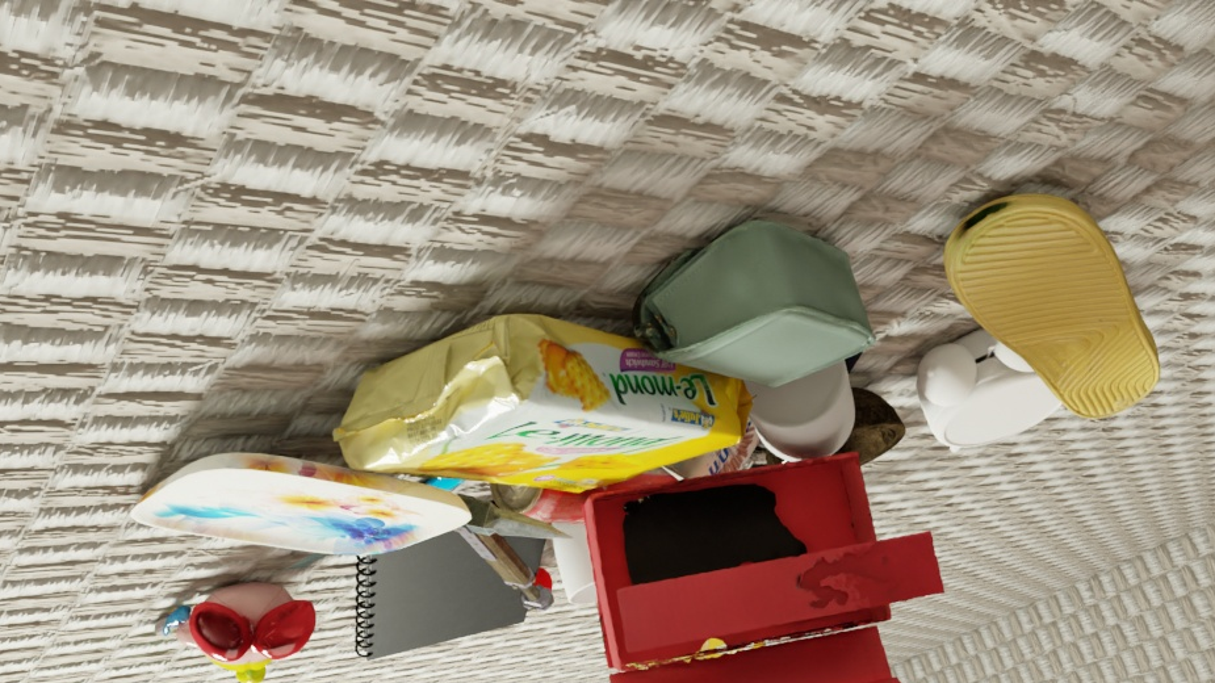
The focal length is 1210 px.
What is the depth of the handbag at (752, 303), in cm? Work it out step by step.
Edge pixels: (632, 325), (871, 325)
Real size ≈ 14.7 cm
Apparent size = 871 - 632 = 239 px
Distance = focal length · real size / apparent size = 1210 · 14.7 / 239 = 74.4 cm
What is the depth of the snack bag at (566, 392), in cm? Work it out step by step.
Edge pixels: (358, 384), (748, 422)
Real size ≈ 24.8 cm
Apparent size = √((748 - 358)² + (422 - 384)²) = 392 px
Distance = focal length · real size / apparent size = 1210 · 24.8 / 392 = 76.6 cm
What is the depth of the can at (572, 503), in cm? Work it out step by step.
Edge pixels: (491, 497), (682, 478)
Real size ≈ 15.1 cm
Apparent size = √((682 - 491)² + (497 - 478)²) = 192 px
Distance = focal length · real size / apparent size = 1210 · 15.1 / 192 = 95.2 cm
